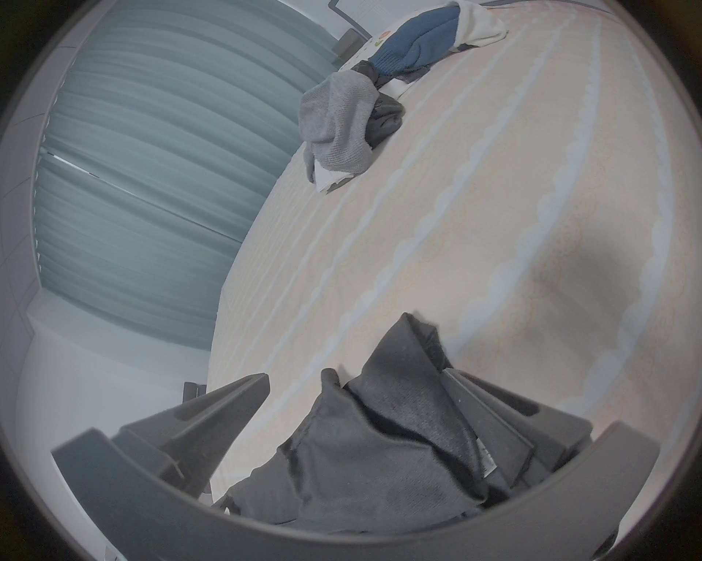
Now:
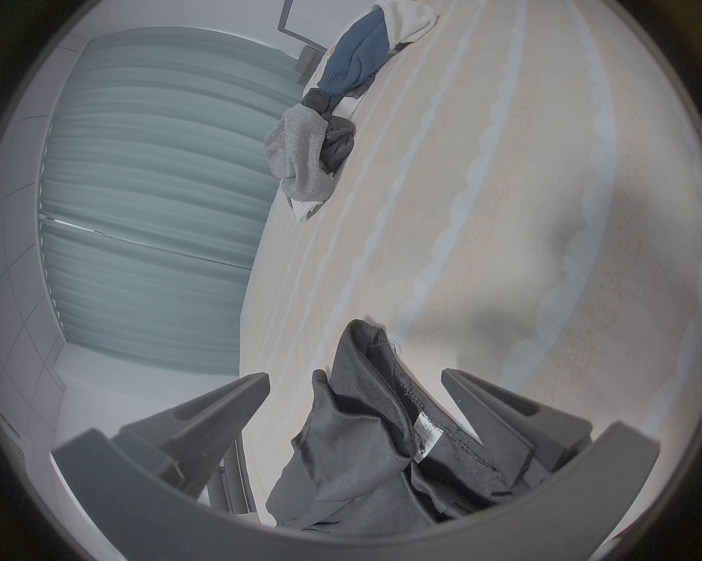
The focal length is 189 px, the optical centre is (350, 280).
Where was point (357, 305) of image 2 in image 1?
[399, 294]
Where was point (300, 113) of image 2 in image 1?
[352, 76]
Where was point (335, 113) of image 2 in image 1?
[381, 90]
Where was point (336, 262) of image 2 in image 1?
[370, 241]
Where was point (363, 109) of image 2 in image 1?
[414, 93]
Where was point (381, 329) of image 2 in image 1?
[435, 328]
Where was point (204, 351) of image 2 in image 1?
[177, 319]
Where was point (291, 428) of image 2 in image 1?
[272, 427]
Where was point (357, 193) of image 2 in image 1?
[408, 170]
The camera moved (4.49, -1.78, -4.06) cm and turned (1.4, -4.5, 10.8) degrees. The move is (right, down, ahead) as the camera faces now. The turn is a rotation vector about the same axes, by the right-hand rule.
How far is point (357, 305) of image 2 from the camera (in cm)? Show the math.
Same point in image 1: (399, 294)
Lens distortion: small
Without the rotation = (399, 294) rotated by (-1.4, 4.5, -10.8) degrees = (417, 288)
Parallax in x = 417 - 357 = 60 px
Pixels from centre = 417 - 350 = 67 px
Depth = (focal length · move right - pixels from centre · move ahead) / parallax = (189 · 4.49 - 67 · (-4.06)) / 60 = (848.61 - (-272.02)) / 60 = 1120.63 / 60 = 18.7 cm
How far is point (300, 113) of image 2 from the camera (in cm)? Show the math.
Same point in image 1: (352, 76)
Lens distortion: too large to triangulate
Depth ≈ 24.7 cm
